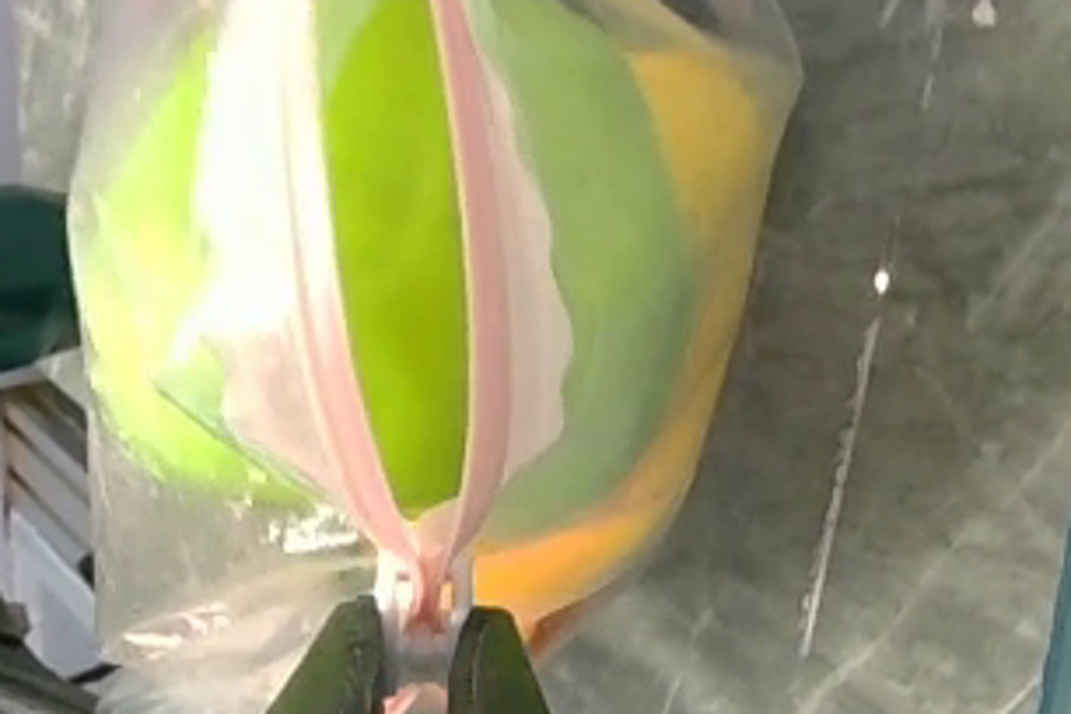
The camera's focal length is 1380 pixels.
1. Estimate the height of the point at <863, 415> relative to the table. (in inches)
0.0 inches
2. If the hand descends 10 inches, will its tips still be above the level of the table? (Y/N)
N
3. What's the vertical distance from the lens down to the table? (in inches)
9.5 inches
